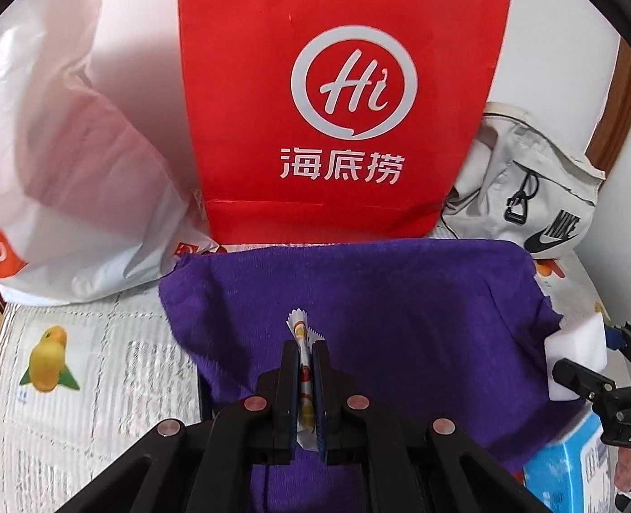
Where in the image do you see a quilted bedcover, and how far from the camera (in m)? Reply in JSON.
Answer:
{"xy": [82, 393], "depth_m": 0.137}

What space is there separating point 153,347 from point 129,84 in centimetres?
24.9

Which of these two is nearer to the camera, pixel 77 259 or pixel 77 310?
pixel 77 259

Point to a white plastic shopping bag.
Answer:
[50, 153]

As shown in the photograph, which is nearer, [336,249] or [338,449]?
[338,449]

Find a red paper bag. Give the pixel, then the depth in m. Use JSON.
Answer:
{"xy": [339, 99], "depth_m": 0.163}

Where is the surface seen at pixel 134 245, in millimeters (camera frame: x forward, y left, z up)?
(178, 136, 11)

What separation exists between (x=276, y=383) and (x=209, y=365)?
0.265 ft

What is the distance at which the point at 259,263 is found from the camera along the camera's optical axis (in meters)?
0.20

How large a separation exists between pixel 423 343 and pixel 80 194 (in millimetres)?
269

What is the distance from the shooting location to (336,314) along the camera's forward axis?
0.21 m

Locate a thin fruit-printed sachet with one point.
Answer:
[303, 338]

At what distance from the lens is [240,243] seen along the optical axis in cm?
25.7

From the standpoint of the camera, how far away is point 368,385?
18.1 centimetres

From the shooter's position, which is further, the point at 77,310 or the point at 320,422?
the point at 77,310

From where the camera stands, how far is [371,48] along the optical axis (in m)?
0.14

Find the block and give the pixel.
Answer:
(576, 357)

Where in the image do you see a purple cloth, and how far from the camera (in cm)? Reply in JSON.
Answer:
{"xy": [398, 326], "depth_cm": 21.7}

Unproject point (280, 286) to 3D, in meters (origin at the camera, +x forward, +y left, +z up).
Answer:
(0.212, 0.027, -0.023)

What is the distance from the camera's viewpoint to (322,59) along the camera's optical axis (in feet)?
0.46

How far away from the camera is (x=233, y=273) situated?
200mm

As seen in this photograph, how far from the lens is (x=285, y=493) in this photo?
12.3 centimetres

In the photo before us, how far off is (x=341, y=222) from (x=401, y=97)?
121 mm
